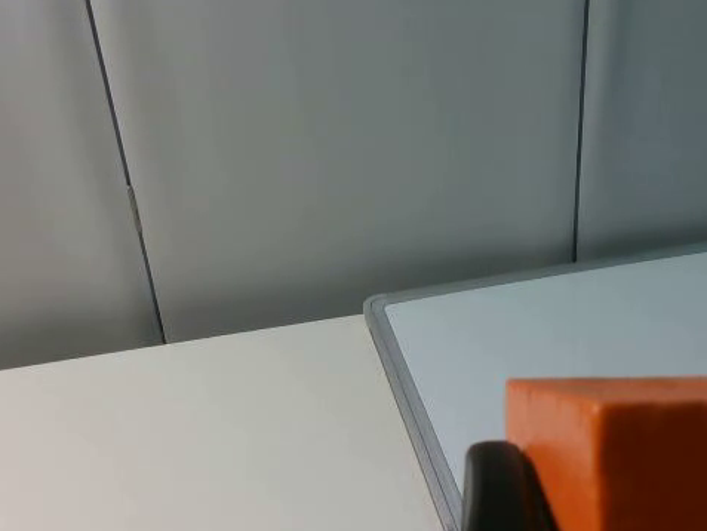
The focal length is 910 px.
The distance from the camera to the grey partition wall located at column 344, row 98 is 0.772 meters.
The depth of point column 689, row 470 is 0.093 meters.
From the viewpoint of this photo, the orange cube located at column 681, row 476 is 0.093 meters away.
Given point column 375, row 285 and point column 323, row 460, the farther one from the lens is point column 375, row 285.
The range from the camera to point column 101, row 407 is 0.740 meters.
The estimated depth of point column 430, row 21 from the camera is 0.748 meters.
